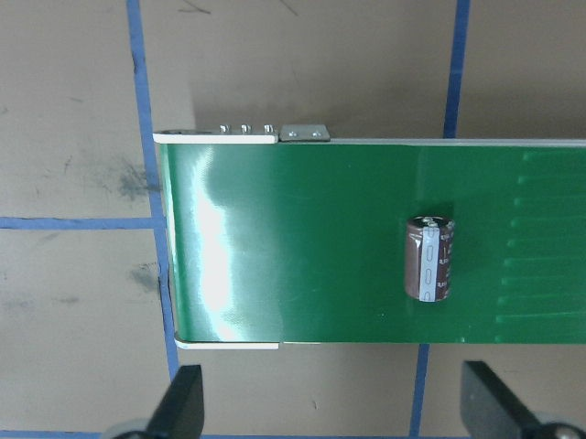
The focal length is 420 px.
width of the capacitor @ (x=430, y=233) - 30 millimetres
